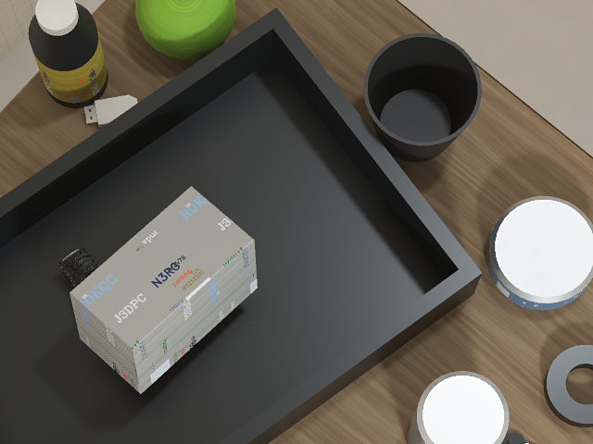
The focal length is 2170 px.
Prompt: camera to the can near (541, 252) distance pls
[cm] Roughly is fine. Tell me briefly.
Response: Depth: 167 cm.

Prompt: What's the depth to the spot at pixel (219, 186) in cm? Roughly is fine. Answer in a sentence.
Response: The camera is 171 cm from the spot at pixel (219, 186).

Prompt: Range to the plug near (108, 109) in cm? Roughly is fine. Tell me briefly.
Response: 172 cm.

